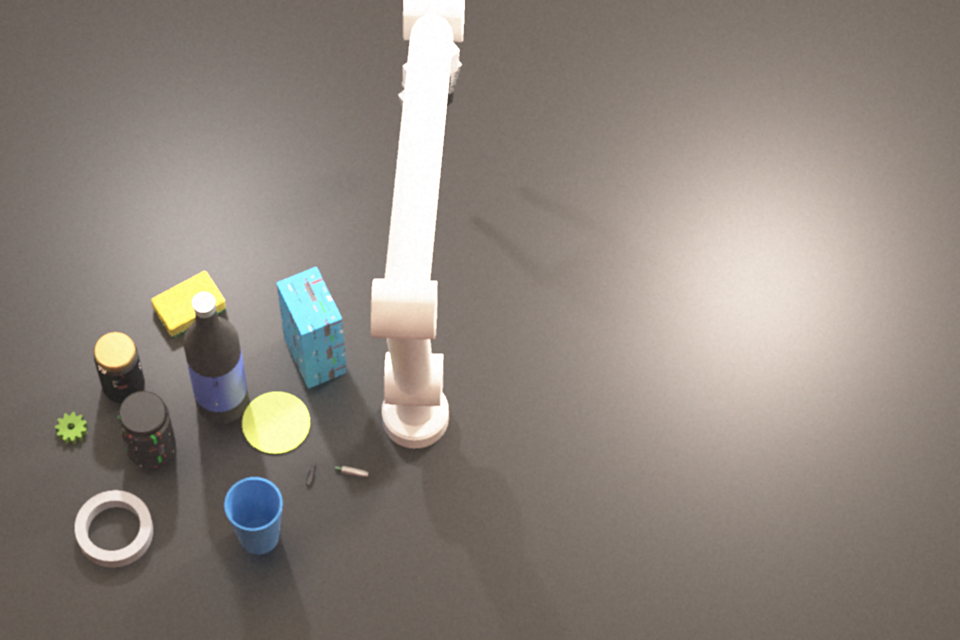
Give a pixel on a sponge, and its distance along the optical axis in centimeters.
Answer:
(180, 306), 378.6 centimeters

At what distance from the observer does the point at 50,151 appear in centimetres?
394.0

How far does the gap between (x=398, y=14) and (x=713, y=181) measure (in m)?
0.559

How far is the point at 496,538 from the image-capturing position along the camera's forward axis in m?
3.657

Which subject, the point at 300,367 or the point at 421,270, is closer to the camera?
the point at 421,270

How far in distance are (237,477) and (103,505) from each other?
19.0 centimetres

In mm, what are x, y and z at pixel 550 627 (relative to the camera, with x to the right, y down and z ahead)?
(96, 421, 3598)

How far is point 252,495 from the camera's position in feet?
11.839

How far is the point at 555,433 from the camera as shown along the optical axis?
12.241 ft

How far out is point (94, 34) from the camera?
158.87 inches

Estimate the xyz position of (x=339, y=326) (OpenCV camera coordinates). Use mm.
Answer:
(-194, 9, 3638)

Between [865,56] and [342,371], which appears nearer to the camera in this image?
[342,371]

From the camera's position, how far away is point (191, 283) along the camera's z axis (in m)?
3.803

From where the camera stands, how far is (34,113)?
13.025ft

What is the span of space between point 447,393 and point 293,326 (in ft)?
0.840

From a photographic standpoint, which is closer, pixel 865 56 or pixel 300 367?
pixel 300 367

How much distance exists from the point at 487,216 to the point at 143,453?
63.4cm

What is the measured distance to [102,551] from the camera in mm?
3620
